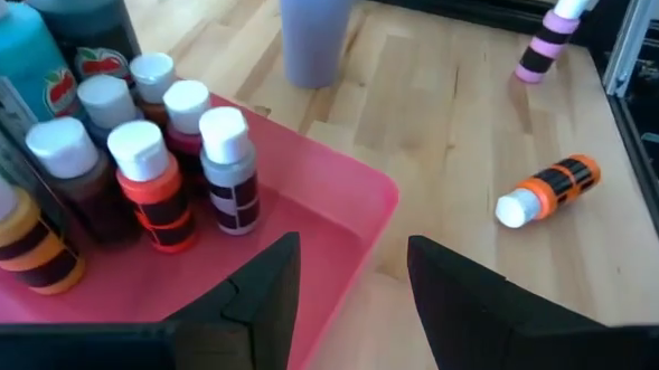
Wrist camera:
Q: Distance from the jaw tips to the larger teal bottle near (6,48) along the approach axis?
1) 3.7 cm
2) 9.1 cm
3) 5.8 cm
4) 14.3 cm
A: 2
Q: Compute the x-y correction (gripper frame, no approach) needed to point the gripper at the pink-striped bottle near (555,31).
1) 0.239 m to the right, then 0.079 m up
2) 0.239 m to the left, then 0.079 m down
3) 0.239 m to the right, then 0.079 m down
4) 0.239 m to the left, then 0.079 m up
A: 1
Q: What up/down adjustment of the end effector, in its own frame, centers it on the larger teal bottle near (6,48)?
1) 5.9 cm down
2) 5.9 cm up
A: 2
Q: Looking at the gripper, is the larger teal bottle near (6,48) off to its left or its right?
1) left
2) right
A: 1
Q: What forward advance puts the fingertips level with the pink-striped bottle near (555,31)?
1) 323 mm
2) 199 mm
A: 1
